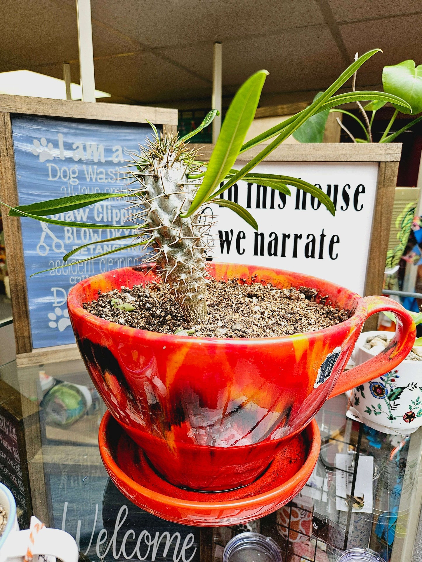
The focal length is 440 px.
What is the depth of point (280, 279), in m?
0.421
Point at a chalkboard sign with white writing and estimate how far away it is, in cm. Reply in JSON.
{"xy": [69, 175], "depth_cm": 51.6}
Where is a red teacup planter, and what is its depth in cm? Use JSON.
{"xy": [225, 378], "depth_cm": 24.6}
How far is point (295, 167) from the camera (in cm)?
53.7
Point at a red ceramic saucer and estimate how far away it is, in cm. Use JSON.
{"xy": [206, 502], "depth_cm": 28.1}
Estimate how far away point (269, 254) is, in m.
0.558
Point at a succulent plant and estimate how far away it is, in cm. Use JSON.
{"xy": [197, 186], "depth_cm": 30.8}
